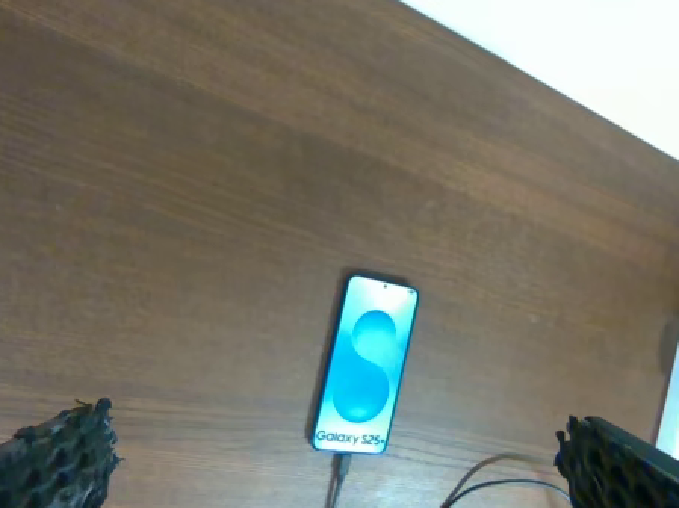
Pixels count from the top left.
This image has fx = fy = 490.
### how far left or right do the fingers have to go to be in line with the phone seen at (378, 312)
[A] right by 2.8 cm [B] left by 2.8 cm
A

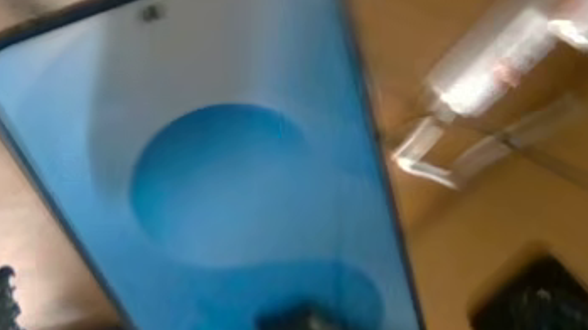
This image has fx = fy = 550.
### how far left or right do the fingers have to go to be in line with the phone seen at (174, 95)
[A] right by 2.1 cm [B] left by 2.1 cm
B

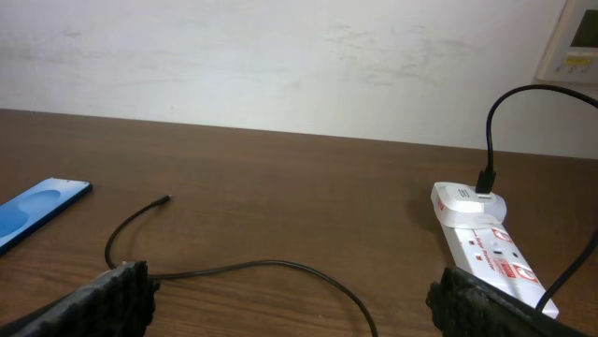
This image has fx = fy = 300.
### how far left or right do the fingers have to go to be in line with the phone seen at (32, 209)
[A] left by 33.2 cm [B] right by 33.2 cm
A

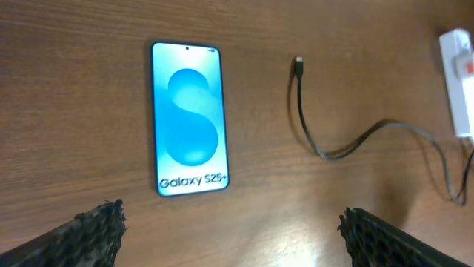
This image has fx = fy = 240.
### how far left or right do the fingers have to go to be in line with the phone seen at (191, 165)
[A] right by 4.7 cm [B] left by 4.7 cm
B

